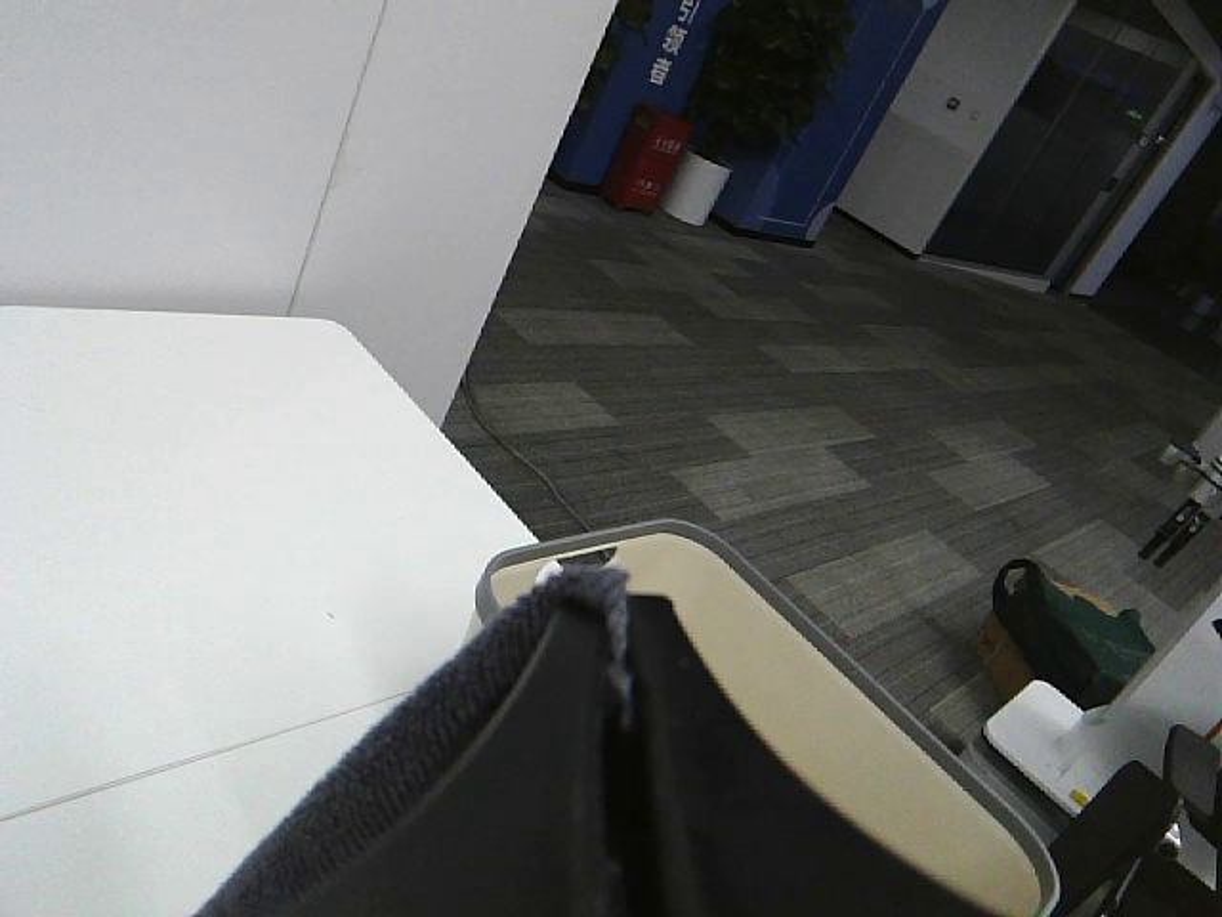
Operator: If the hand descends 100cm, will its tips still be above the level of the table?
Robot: Nope.
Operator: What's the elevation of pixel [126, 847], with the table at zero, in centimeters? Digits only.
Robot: 0.0
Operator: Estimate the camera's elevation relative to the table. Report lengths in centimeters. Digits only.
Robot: 56.8
